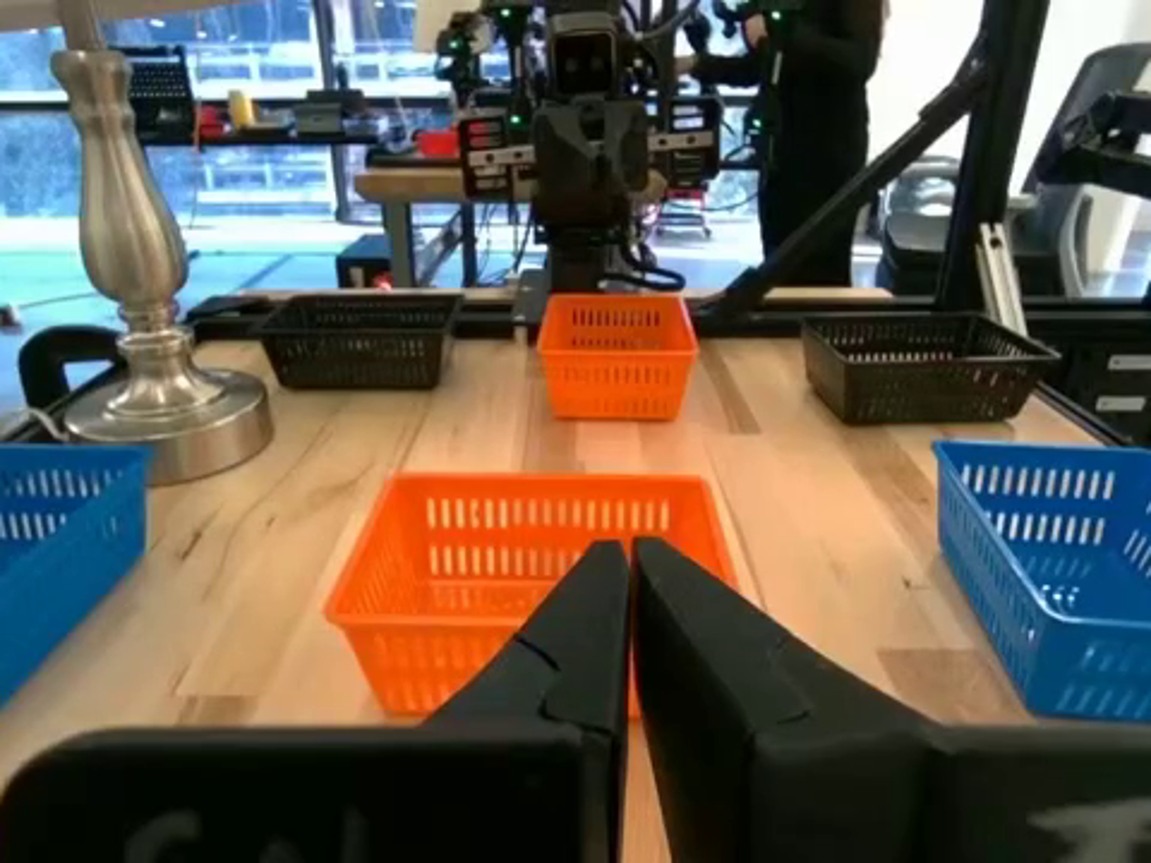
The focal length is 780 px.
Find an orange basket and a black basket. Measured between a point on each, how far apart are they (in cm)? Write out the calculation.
Orange basket: at (586, 355), depth: about 55.1 cm
Black basket: at (900, 367), depth: about 54.5 cm
Gap across the image: about 22.1 cm
Depth gap = 55.1 - 54.5 = 0.6 cm
Straight-line distance = sqrt(gap across the image^2 + depth gap^2) = sqrt(22.1^2 + 0.6^2) = 22.1 cm
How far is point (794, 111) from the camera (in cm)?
211.3
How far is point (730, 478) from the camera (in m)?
0.498
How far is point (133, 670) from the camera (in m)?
0.341
